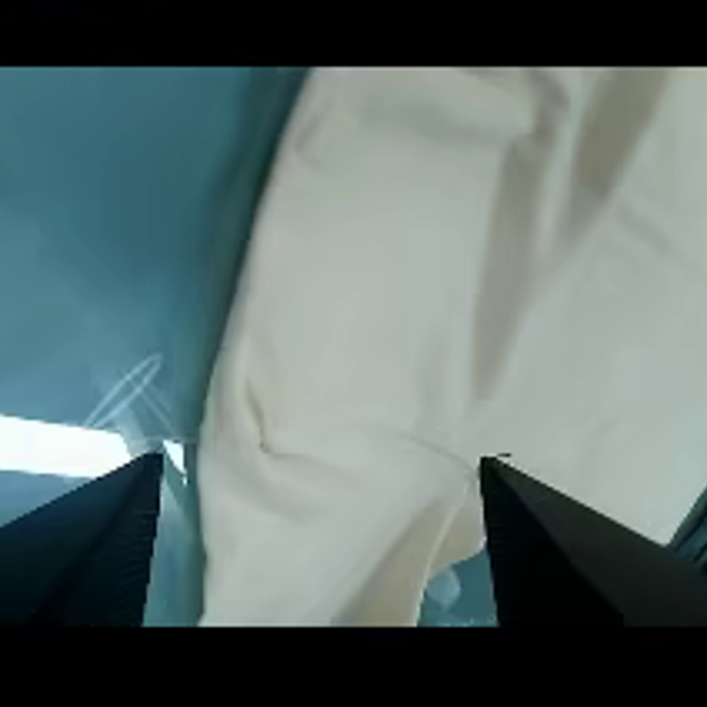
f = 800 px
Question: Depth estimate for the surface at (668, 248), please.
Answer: Approx. 410 mm.

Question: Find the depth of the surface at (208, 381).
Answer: Approx. 241 mm.

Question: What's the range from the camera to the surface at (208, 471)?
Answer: Approx. 263 mm.

